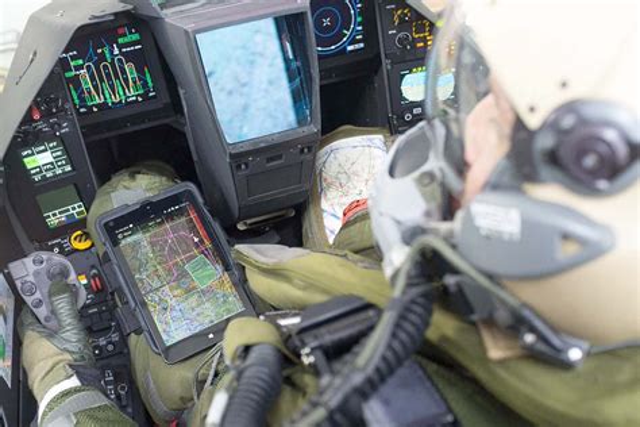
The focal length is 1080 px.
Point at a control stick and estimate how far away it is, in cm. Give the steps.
Pixel: (42, 281)
Endpoints: (27, 257), (58, 327)
Size in the image = √((58 - 27)² + (327 - 257)²) = 77 px
True size ≈ 9.8 cm
Distance = focal length × true size / size in the image = 1080 × 9.8 / 77 = 137.5 cm
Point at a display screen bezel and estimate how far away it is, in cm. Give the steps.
Pixel: (132, 288)
Endpoints: (143, 202), (203, 349)
Size in the image = √((203 - 143)² + (349 - 202)²) = 159 px
True size ≈ 20.1 cm
Distance = focal length × true size / size in the image = 1080 × 20.1 / 159 = 136.5 cm
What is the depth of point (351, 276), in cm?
108.5
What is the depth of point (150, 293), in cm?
136.5
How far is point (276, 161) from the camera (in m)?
1.393
